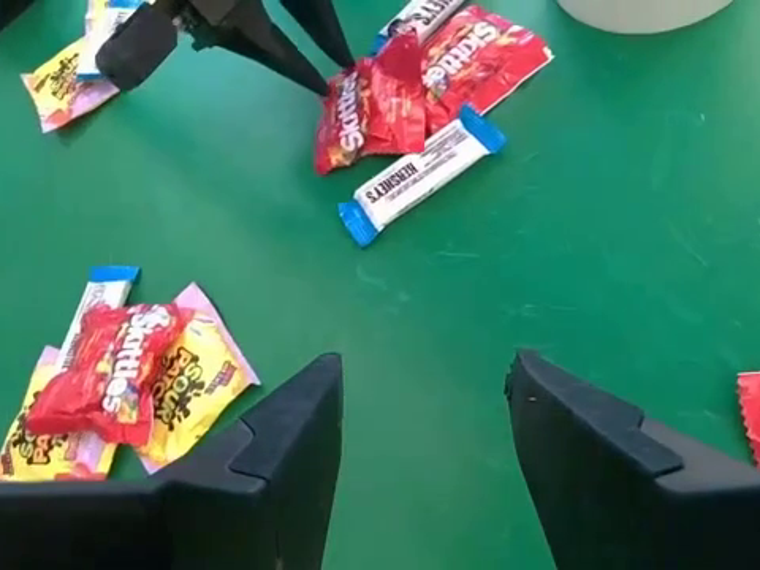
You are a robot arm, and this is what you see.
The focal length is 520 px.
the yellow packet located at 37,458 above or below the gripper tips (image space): Below
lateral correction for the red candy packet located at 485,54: Right
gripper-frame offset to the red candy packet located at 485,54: Right by 0.048m; up by 0.077m; forward by 0.232m
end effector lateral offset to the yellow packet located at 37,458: Left by 0.195m
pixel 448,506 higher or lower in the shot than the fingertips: Lower
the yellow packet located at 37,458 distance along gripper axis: 0.126m
